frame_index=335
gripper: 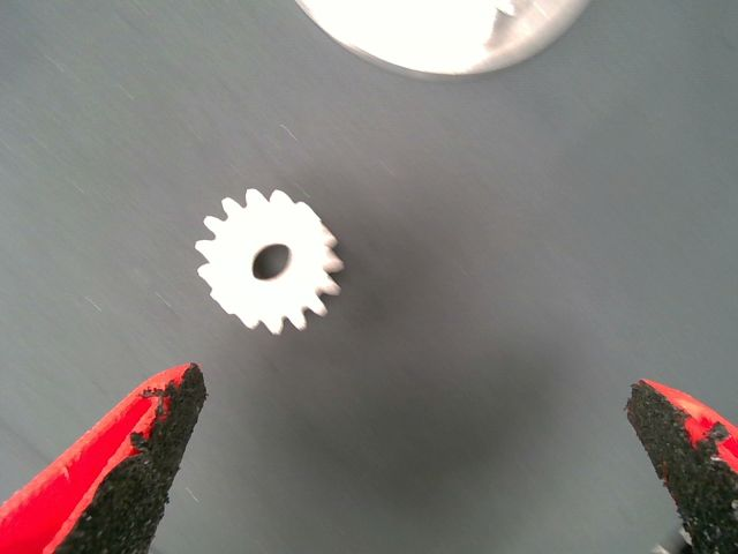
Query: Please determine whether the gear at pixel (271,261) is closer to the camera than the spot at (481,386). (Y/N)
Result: Y
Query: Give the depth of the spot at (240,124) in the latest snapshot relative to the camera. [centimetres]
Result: ~16.0 cm
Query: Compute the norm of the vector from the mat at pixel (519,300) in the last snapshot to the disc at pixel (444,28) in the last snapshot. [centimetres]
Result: ~10.7 cm
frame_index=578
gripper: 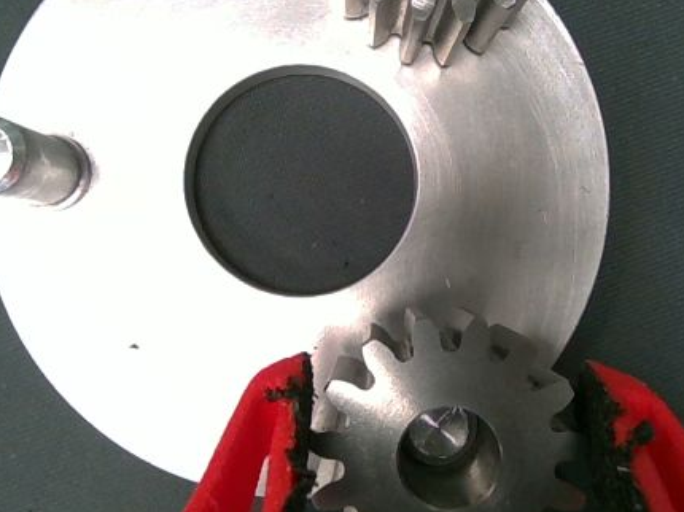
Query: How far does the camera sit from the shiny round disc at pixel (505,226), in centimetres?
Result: ~13.3 cm
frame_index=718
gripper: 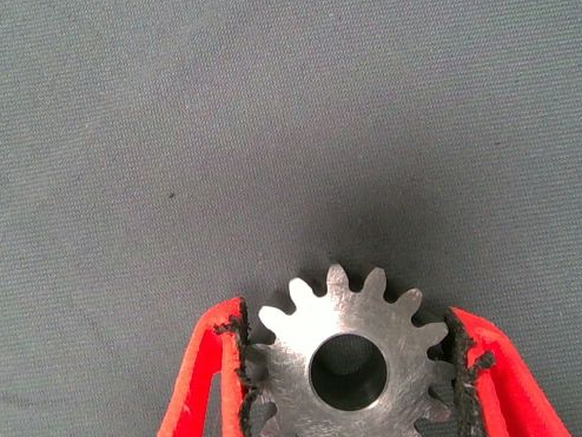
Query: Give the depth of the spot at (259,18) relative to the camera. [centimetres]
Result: ~11.8 cm
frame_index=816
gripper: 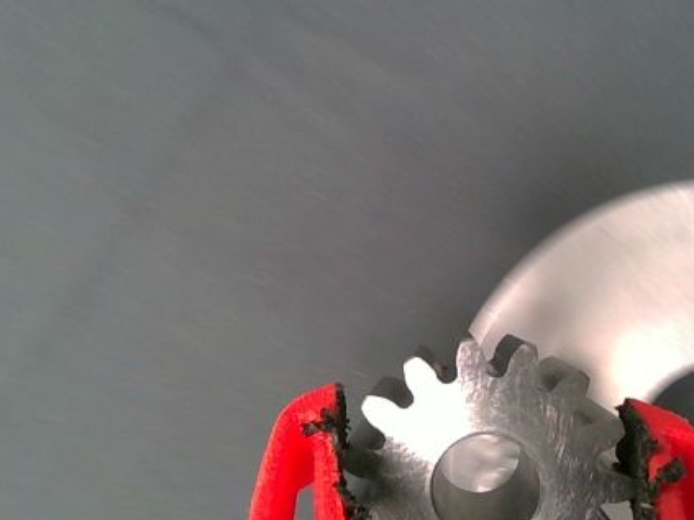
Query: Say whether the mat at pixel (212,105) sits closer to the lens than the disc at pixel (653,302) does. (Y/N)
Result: N
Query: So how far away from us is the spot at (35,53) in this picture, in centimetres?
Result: ~18.8 cm
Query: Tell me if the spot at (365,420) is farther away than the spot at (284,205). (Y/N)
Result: N
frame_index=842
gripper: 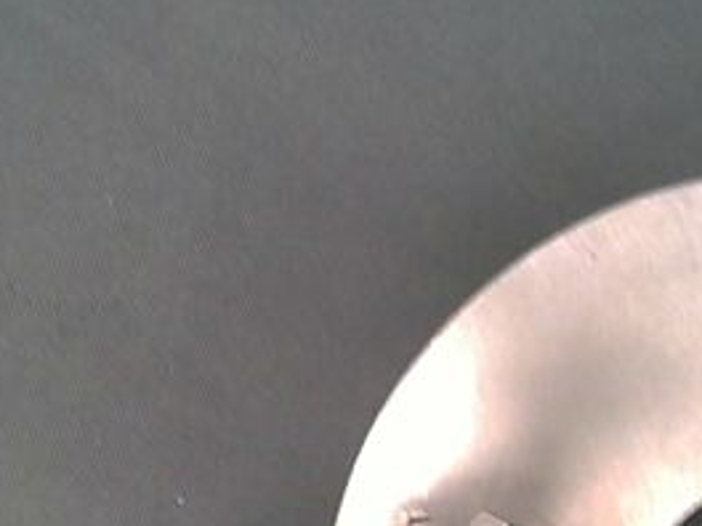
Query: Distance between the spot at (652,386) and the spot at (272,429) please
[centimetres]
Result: ~5.5 cm
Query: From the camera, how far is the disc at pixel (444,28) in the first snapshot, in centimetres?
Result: ~16.3 cm
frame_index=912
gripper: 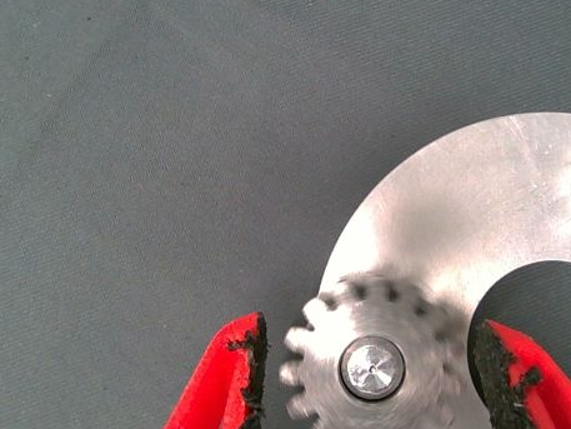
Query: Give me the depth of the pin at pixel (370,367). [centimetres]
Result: ~10.6 cm
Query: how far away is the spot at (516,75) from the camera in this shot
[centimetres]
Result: ~14.4 cm
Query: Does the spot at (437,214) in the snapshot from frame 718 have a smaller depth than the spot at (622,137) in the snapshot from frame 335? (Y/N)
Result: Y
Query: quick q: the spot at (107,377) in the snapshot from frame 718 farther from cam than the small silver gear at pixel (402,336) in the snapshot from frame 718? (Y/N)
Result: Y
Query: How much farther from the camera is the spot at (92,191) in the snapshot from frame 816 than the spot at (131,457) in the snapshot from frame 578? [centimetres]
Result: 4.1 cm
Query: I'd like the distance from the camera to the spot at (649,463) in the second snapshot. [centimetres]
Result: ~7.4 cm
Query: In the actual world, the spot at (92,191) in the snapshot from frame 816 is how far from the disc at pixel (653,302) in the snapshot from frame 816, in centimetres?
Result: ~14.9 cm
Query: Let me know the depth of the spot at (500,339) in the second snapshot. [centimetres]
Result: ~9.4 cm
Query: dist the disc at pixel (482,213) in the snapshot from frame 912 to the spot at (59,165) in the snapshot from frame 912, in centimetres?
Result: ~12.7 cm
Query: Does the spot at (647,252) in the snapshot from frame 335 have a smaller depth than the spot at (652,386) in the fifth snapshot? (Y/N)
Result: N
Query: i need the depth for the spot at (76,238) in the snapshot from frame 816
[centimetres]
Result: ~18.1 cm
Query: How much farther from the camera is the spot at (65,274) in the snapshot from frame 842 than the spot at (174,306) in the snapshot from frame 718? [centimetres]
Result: 4.2 cm
